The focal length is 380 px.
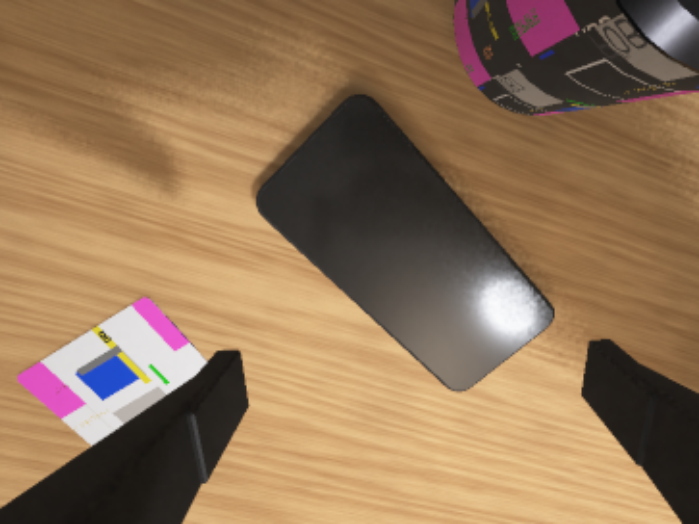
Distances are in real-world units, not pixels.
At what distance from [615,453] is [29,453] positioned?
338mm

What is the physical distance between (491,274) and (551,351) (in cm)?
6.3

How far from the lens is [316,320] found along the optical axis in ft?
0.650

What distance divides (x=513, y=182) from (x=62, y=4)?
0.634ft

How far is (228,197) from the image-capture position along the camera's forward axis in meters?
0.183

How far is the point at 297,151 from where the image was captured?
0.167m

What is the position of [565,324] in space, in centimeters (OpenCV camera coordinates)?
(11.6, 3.3, 18.8)

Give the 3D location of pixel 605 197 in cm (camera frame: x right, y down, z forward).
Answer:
(12.3, -3.1, 16.7)

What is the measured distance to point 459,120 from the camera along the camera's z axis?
6.43 inches

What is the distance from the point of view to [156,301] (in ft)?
0.661

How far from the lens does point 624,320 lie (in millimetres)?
184

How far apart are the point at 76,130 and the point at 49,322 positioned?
0.095 m

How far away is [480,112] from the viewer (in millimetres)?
161

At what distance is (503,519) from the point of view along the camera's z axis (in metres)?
0.232
